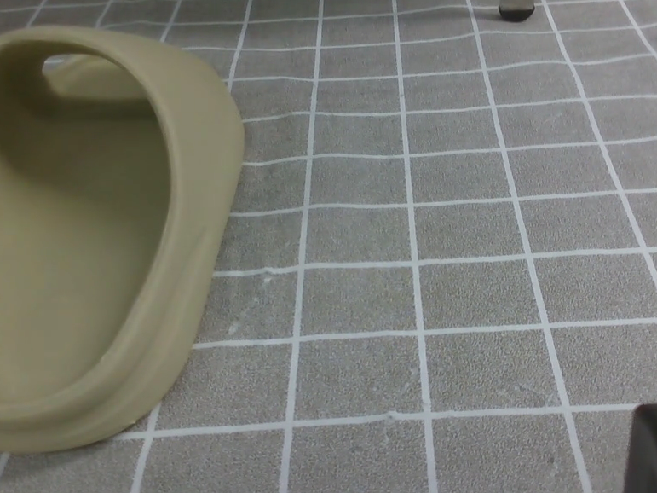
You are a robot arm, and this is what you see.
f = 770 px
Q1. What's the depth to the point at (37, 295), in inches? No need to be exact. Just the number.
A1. 12

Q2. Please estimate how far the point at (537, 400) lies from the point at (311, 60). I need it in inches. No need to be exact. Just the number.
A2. 11

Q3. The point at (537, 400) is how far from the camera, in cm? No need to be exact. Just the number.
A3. 26

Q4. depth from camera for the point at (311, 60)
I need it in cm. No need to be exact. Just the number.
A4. 46

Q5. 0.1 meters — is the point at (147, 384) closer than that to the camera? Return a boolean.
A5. False

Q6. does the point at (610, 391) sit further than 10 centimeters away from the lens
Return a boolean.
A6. True

